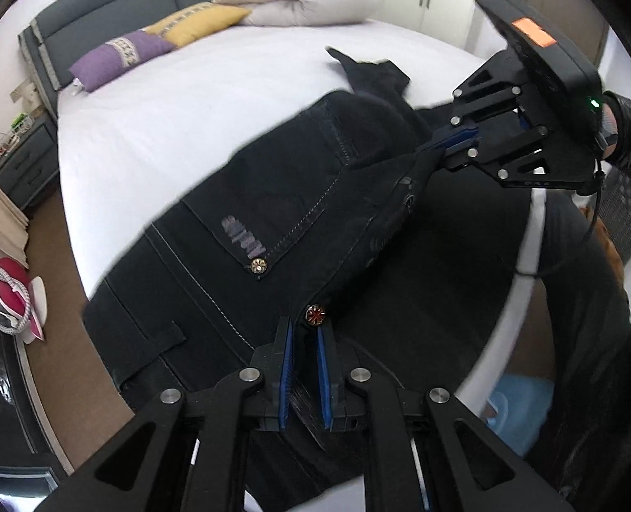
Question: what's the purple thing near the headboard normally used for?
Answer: resting your head or decorating a bed

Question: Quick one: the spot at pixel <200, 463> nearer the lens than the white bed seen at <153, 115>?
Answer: yep

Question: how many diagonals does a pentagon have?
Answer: a pentagon has five diagonals.

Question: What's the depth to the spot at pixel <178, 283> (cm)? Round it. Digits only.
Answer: 18

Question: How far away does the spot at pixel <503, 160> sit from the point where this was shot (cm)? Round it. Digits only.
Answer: 11

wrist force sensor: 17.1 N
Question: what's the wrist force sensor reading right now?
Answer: the wrist force sensor reads 17.1 N.

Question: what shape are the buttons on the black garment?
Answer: round

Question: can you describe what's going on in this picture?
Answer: a black garment with metal buttons is spread out on a white bed, with black gripper jaws reaching in from the bottom and another gripper at the upper right. purple and yellow pillows sit by a grey headboard, and there's a dark nightstand on the left.

